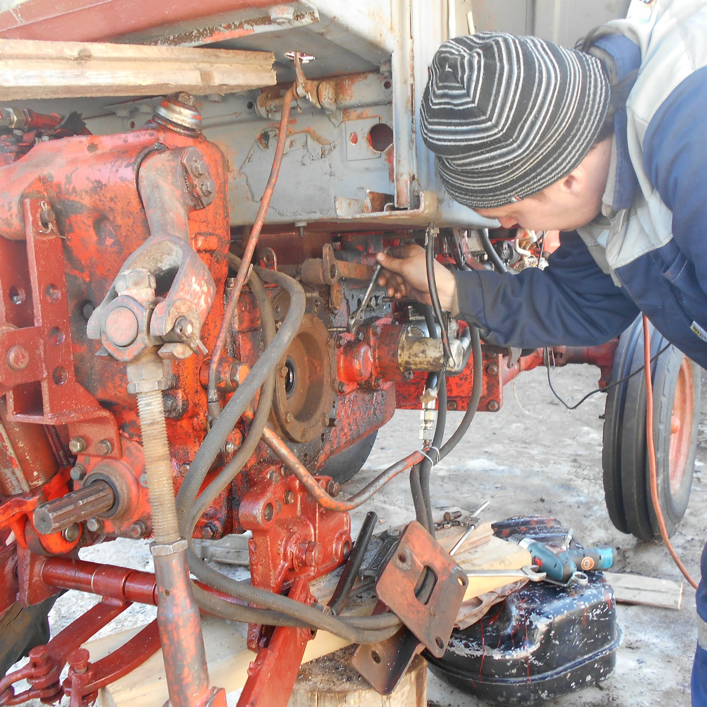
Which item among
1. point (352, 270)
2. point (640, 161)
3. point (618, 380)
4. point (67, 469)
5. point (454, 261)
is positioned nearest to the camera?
point (640, 161)

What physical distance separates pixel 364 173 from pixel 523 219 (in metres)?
0.35

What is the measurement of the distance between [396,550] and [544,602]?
1.90 feet

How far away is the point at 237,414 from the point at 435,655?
0.71 meters

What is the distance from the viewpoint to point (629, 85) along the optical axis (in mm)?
990

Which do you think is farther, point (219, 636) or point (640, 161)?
point (219, 636)

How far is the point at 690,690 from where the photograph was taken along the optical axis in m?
1.60

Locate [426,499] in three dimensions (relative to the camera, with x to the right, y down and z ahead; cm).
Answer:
(18, 36, 144)

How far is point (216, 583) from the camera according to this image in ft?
3.06

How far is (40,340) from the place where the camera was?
936 millimetres

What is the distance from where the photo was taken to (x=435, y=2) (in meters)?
1.33

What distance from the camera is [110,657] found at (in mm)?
1172

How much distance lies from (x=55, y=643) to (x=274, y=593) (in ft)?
1.73

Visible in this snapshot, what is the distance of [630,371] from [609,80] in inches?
59.3

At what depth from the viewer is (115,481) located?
1020 mm

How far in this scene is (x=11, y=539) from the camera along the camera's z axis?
3.71 feet

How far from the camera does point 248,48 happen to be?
1039 millimetres

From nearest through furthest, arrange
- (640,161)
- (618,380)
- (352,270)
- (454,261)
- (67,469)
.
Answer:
(640,161), (67,469), (352,270), (454,261), (618,380)

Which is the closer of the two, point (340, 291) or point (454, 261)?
point (340, 291)

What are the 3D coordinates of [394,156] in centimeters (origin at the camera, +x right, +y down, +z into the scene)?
(8, -40, 117)

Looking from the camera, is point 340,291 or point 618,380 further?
point 618,380

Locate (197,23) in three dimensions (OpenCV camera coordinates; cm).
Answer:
(-24, -52, 91)

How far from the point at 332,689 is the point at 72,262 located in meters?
0.96
